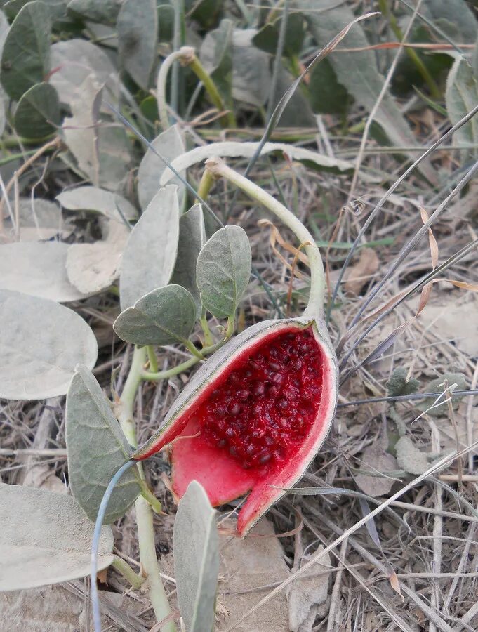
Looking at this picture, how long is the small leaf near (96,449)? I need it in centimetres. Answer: approx. 3.3cm
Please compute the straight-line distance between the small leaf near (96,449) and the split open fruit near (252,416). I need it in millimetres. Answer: approx. 40mm
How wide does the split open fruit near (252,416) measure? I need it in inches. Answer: approx. 1.3in
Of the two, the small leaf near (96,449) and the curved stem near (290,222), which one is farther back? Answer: the curved stem
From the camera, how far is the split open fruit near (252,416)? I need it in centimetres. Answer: approx. 21.3cm
